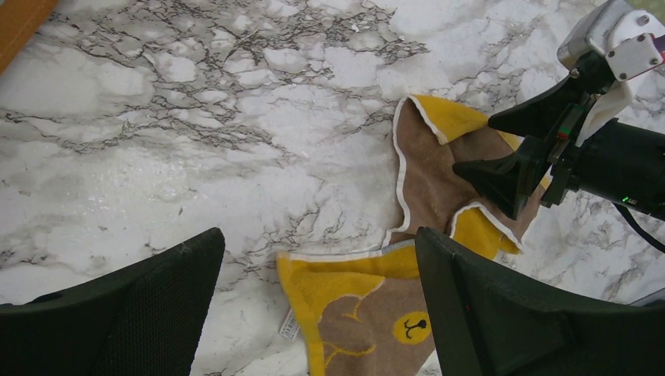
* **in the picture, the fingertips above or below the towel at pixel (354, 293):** above
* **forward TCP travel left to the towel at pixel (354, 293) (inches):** 1.8
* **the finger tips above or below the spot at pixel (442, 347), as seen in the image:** above
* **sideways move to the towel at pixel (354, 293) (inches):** 1.0 right
